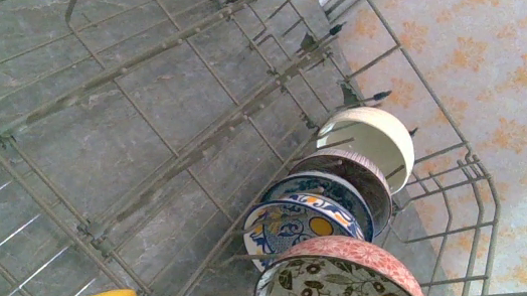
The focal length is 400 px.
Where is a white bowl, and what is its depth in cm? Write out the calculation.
Pixel: (382, 139)
Opposite edges: (331, 117), (412, 166)
Apparent size = √((412 - 331)² + (166 - 117)²) = 95 px
Physical size ≈ 10.3 cm
Distance from the camera = focal length · physical size / apparent size = 400 · 10.3 / 95 = 43.4 cm
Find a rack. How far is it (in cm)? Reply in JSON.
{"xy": [68, 194], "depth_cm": 33.9}
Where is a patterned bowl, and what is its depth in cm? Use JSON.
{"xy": [315, 292], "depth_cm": 30.5}
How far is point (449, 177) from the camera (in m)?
0.68
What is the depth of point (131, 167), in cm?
38.2
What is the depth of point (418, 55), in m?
0.67
